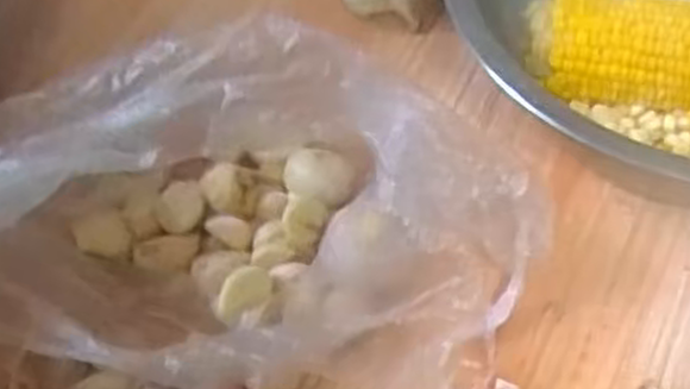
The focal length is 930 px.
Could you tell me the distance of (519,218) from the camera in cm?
39.3

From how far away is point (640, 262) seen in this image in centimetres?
40.9

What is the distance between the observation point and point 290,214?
41.5 centimetres

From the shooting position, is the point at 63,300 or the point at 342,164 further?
the point at 342,164

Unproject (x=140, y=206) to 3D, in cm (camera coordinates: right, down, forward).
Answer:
(-9.0, 0.6, 43.6)

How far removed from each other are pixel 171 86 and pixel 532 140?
17.4 cm

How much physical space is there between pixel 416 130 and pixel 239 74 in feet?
0.24

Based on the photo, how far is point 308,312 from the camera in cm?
39.3

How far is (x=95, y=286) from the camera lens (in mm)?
407

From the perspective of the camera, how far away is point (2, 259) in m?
0.39

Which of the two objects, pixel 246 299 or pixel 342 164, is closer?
pixel 246 299

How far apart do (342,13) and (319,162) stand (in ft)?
0.40

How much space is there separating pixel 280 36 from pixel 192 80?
0.04m

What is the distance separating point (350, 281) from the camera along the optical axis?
39.7cm

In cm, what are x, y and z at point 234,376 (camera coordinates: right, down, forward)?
(-4.4, 7.4, 38.4)

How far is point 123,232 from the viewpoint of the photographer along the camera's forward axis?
1.456ft

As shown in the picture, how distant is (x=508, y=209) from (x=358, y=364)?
89 millimetres

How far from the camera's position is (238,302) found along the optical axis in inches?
15.59

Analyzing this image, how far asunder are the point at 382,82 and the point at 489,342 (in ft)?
0.38

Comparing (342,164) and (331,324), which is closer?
(331,324)

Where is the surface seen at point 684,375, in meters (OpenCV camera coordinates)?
(0.141, 0.075, 0.371)
